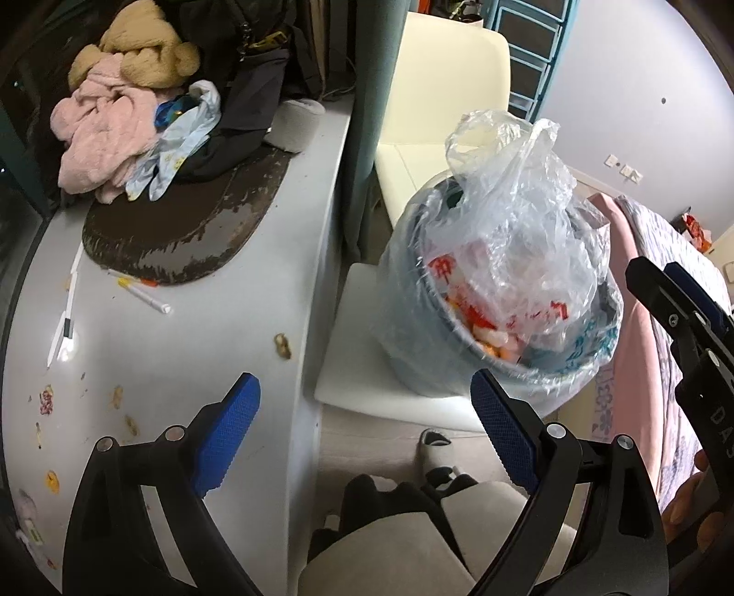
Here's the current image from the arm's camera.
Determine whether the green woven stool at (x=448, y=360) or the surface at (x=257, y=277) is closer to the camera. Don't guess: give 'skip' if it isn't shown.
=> skip
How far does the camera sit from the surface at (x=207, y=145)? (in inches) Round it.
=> 12 inches.
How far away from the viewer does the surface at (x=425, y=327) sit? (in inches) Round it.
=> 9 inches.
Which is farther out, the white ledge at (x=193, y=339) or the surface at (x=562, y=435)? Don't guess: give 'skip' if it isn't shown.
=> The white ledge at (x=193, y=339).
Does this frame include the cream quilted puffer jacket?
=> No.
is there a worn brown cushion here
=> Yes.
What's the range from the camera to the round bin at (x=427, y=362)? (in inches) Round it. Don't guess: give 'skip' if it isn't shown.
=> 10 inches.
